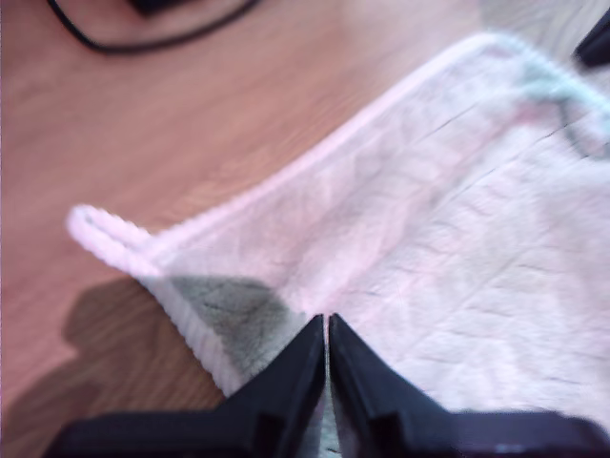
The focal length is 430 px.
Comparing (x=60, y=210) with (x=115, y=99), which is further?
(x=115, y=99)

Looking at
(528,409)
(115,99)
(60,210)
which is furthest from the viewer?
(115,99)

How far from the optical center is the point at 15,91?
23.0cm

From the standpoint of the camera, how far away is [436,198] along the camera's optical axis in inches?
9.02

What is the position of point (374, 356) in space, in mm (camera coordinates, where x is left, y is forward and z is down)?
(-15, 102, 29)

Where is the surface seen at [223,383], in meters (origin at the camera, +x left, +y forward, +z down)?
(0.036, 0.176, 0.061)

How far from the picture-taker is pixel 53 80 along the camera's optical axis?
23.6 cm

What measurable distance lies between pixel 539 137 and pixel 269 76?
16.4cm

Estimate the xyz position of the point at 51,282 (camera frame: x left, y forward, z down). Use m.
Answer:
(0.112, 0.187, 0.021)

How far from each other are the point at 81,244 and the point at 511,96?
0.840ft

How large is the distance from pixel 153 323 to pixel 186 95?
12.9 cm

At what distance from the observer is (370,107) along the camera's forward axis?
0.831 ft

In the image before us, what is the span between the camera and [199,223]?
0.680 ft

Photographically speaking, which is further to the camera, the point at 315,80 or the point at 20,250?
the point at 315,80

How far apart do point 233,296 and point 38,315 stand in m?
0.08

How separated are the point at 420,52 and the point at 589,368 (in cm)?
20.4

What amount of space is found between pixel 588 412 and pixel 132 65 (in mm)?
286

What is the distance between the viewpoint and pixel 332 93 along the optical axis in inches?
10.04

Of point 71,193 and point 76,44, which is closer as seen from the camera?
point 71,193

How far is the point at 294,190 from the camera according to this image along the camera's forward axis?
22.2 cm

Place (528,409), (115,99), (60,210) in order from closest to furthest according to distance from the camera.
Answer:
1. (528,409)
2. (60,210)
3. (115,99)

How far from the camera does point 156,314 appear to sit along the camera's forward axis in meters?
0.19

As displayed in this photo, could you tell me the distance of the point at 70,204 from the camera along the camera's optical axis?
20.4 cm
